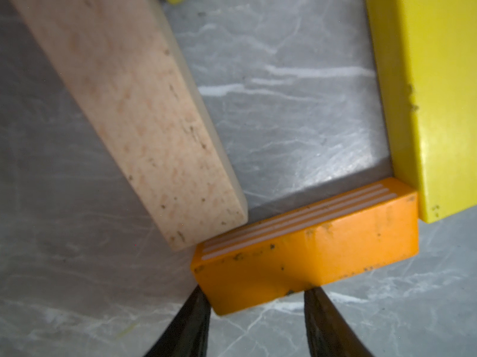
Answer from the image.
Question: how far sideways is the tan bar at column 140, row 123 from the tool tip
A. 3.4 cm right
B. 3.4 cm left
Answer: B

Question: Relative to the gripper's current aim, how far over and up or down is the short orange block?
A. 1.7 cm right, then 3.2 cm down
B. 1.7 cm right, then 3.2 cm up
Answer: B

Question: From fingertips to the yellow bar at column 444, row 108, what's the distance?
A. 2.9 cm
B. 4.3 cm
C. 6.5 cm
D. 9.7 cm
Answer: D

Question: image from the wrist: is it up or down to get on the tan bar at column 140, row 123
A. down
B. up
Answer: B

